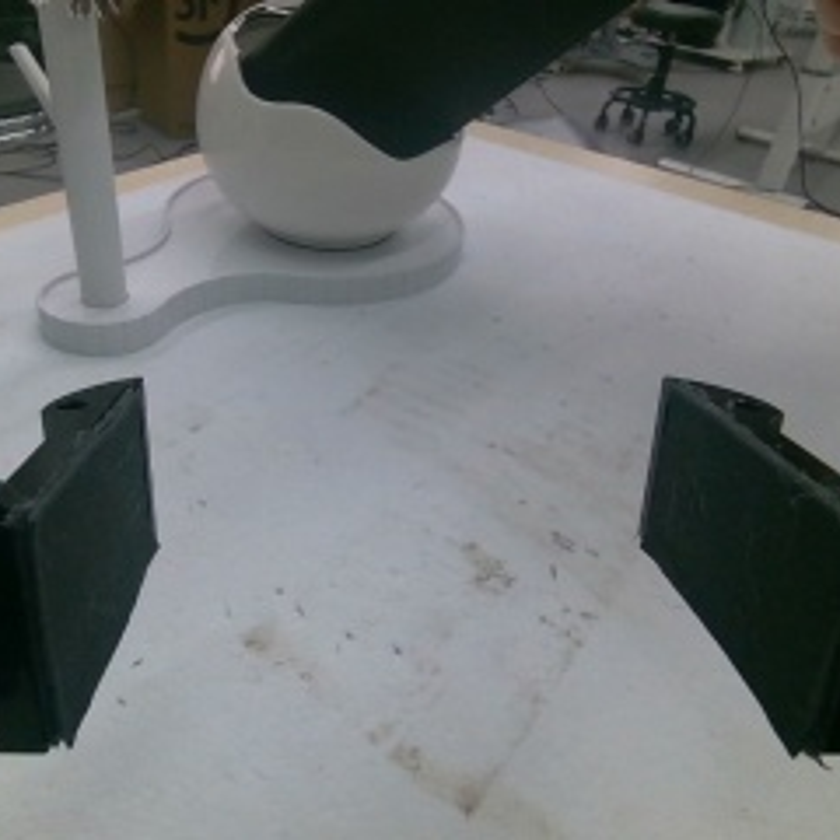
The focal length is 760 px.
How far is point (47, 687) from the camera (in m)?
0.077
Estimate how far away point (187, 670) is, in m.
0.205
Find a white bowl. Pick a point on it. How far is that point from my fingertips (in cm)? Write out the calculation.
Where the fingertips would meet: at (397, 470), depth ≈ 11.4 cm
White bowl: at (323, 190), depth ≈ 35.0 cm
Forward = object depth − fingertip depth = 35.0 − 11.4 = 23.6 cm
Right of the fingertips ≈ -1.4 cm
Down from the fingertips ≈ -11.3 cm
Straight-line distance = √(forward² + right² + down²) = √(23.6² + (-1.4)² + (-11.3)²) = 26.2 cm
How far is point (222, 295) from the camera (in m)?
0.364
